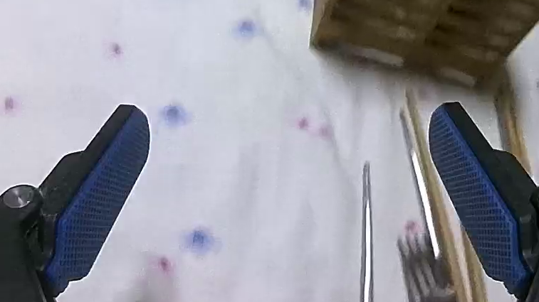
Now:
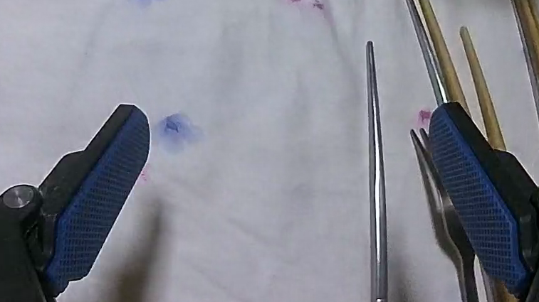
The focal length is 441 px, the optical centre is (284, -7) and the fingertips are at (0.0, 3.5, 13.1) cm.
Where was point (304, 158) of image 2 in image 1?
[305, 267]
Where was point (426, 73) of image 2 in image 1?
[413, 189]
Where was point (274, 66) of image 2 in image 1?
[282, 188]
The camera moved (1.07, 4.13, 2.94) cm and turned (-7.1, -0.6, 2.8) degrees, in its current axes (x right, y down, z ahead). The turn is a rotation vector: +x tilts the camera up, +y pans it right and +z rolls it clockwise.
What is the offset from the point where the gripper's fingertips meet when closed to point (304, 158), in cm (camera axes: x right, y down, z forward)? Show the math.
Same point in image 1: (305, 267)
Lens distortion: too large to triangulate
Estimated depth ~ 16.9 cm
Right of the camera ~ 0.8 cm
Down from the camera ~ 6.7 cm
From the fingertips = (right, down, depth) - fingertips = (0.8, 6.7, 16.9) - (0.0, 3.5, 13.1) = (0.8, 3.2, 3.8) cm
Would the fingertips close on that exact spot? no
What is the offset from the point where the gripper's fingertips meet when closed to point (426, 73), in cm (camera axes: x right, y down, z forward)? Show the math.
Same point in image 1: (413, 189)
Lens distortion: too large to triangulate
Estimated depth ~ 21.0 cm
Right of the camera ~ 7.1 cm
Down from the camera ~ 4.0 cm
From the fingertips = (right, down, depth) - fingertips = (7.1, 4.0, 21.0) - (0.0, 3.5, 13.1) = (7.1, 0.5, 7.9) cm
Would the fingertips close on that exact spot? no
